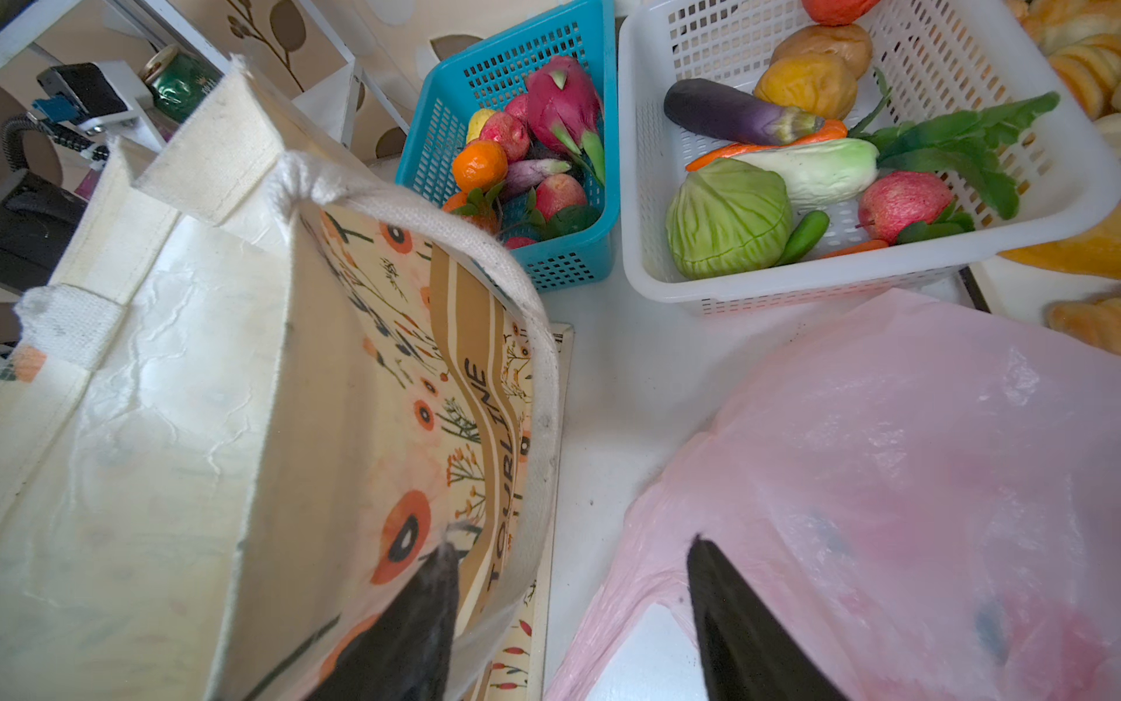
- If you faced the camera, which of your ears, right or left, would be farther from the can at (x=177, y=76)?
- left
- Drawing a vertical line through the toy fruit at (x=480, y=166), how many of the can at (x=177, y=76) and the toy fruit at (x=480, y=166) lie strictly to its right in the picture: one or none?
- none
